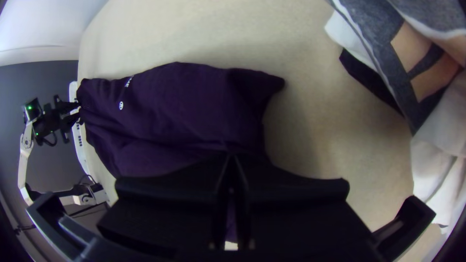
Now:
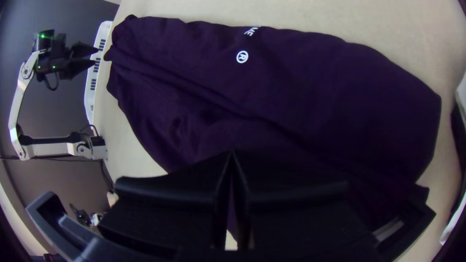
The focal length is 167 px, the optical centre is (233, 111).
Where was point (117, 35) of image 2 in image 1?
[80, 97]
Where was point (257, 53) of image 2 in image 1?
[133, 96]
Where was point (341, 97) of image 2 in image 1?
[180, 106]
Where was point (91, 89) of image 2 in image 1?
[80, 145]
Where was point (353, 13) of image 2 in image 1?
[192, 25]
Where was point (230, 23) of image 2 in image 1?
[132, 72]
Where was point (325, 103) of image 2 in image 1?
[172, 114]
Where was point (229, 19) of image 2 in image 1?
[131, 69]
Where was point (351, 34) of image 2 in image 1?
[192, 46]
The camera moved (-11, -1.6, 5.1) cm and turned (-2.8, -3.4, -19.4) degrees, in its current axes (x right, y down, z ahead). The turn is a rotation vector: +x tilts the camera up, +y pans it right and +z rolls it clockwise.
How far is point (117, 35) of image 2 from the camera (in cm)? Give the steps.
Same point in image 1: (80, 97)
Lens distortion: too large to triangulate
Depth by eye: about 29.7 cm
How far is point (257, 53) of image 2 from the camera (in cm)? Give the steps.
Same point in image 1: (133, 96)
Lens distortion: too large to triangulate
Depth by eye: about 12.1 cm
